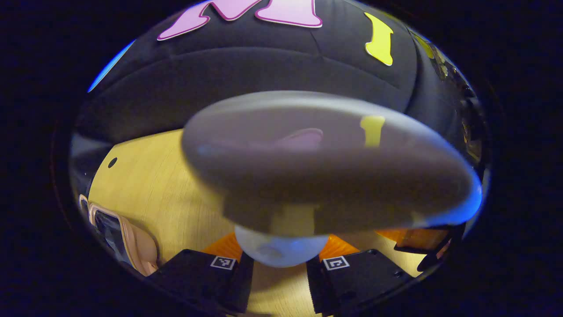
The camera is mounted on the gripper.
> What is the distance between the camera and the spot at x=387, y=101? Use a full sentence.
The distance between the camera and the spot at x=387, y=101 comes out to 0.396m.
> Distance from the spot at x=323, y=67 to the spot at x=387, y=101? Use a full sentence.
A string stretched from the spot at x=387, y=101 to the spot at x=323, y=67 would measure 0.332m.
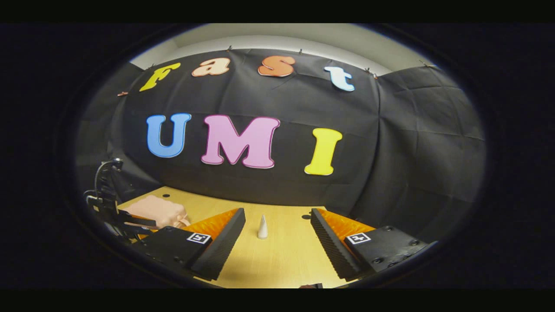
> What is the distance between the camera and the spot at x=382, y=182? Use a full sentence.
The distance between the camera and the spot at x=382, y=182 comes out to 0.550m.
> Distance from the spot at x=267, y=118 to the spot at x=336, y=111? Use a full sentence.
A string stretched from the spot at x=336, y=111 to the spot at x=267, y=118 would measure 0.348m.
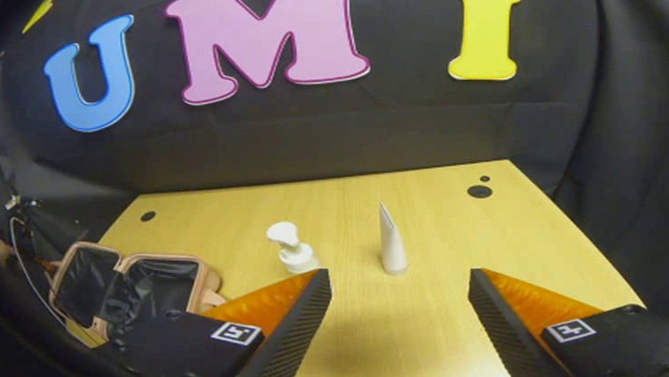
> What is the distance between the camera and the spot at x=389, y=250? Use a full sentence.
The distance between the camera and the spot at x=389, y=250 comes out to 0.351m.
> Distance from the spot at x=265, y=174 to the spot at x=467, y=31? Use a full sentence.
A string stretched from the spot at x=467, y=31 to the spot at x=265, y=174 would measure 0.548m.
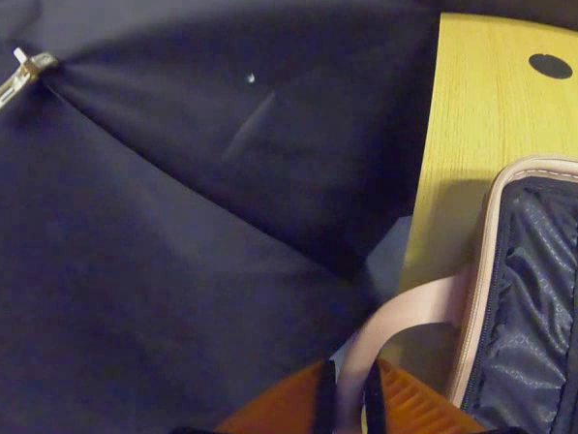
> What is the distance between the camera and the spot at x=433, y=417? Use a full sentence.
The distance between the camera and the spot at x=433, y=417 comes out to 0.076m.
> Distance from the spot at x=470, y=167 to the spot at x=513, y=361? Use a full sentence.
A string stretched from the spot at x=513, y=361 to the spot at x=470, y=167 would measure 0.168m.
